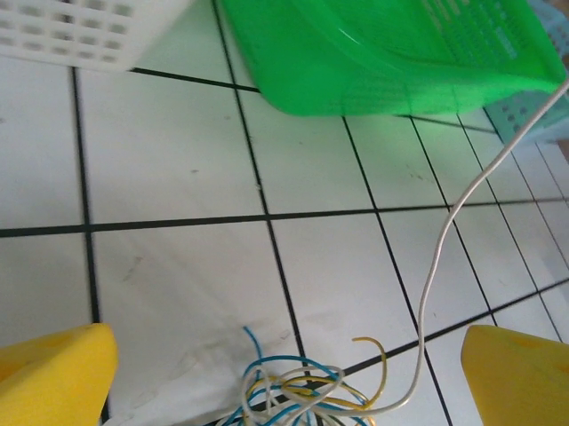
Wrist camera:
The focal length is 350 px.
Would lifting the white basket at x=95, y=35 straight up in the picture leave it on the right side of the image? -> no
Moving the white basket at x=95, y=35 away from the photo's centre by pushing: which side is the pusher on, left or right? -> right
